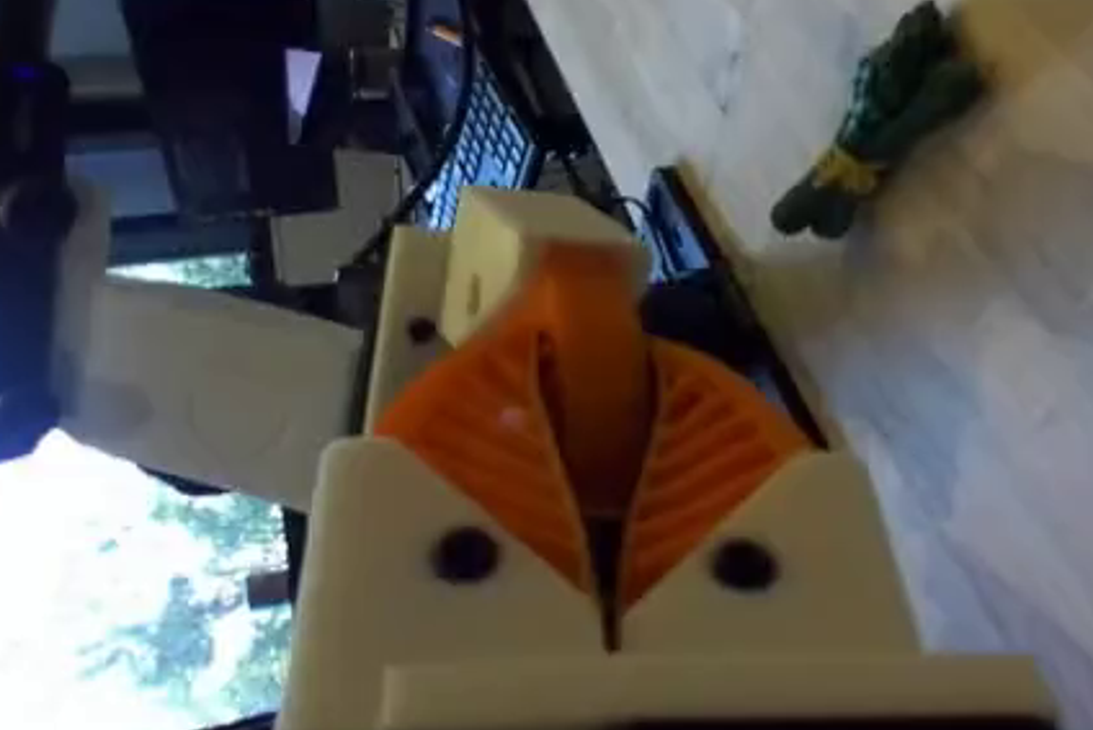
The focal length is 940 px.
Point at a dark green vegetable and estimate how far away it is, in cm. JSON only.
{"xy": [875, 114], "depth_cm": 30.5}
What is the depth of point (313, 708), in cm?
11.9
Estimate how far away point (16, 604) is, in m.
2.486
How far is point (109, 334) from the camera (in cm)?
27.3
